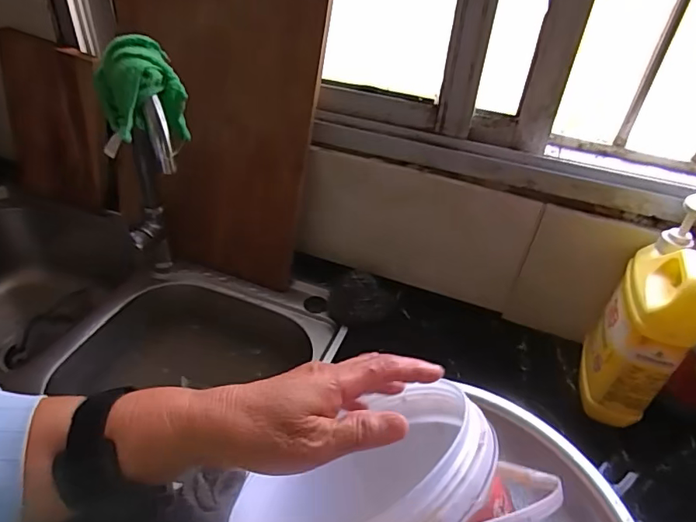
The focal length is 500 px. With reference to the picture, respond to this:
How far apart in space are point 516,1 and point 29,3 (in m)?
0.80

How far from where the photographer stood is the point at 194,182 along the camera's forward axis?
0.75 metres

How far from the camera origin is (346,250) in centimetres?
80.2

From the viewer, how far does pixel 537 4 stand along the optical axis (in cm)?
83.0

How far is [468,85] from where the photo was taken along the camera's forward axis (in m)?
0.65

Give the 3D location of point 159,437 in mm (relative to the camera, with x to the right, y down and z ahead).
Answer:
(-103, 97, 271)

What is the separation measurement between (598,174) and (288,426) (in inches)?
22.33

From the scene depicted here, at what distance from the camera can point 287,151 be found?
0.72 meters

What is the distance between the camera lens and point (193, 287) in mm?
823

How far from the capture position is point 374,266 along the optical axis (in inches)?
31.97

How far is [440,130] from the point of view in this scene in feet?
2.28

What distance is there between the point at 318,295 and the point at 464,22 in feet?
1.46

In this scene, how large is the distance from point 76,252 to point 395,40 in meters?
1.04

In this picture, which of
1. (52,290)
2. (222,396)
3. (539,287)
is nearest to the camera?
(222,396)

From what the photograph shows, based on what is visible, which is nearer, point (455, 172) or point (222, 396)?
point (222, 396)

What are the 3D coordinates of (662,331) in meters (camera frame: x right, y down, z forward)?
(0.339, 0.076, 0.537)

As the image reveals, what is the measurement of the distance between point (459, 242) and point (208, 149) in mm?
397

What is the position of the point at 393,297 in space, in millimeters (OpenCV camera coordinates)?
(74, 60, 808)

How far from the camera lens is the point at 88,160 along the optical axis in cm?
89.0

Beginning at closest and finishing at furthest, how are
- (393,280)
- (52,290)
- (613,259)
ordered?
(613,259)
(393,280)
(52,290)

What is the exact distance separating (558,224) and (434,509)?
0.50 metres

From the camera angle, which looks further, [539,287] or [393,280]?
[393,280]

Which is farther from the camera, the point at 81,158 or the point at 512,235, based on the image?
the point at 81,158
